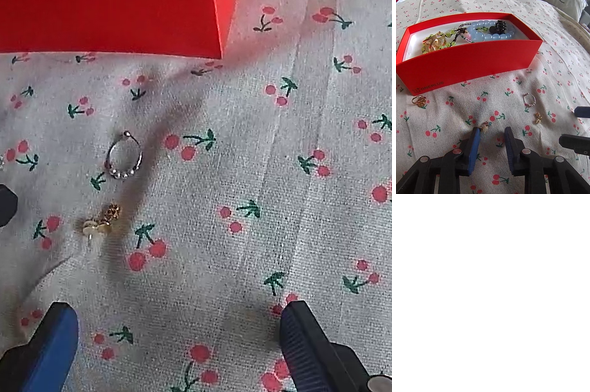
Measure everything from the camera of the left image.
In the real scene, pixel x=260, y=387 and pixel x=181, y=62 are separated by 132 mm, point to point.
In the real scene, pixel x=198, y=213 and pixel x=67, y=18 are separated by 103 mm, point to point.
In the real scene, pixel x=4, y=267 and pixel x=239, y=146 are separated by 104 mm, point to point.
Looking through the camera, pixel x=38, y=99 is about 171 mm away.
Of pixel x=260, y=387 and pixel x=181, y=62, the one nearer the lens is pixel x=260, y=387.
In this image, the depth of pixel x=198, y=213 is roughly 141 mm.
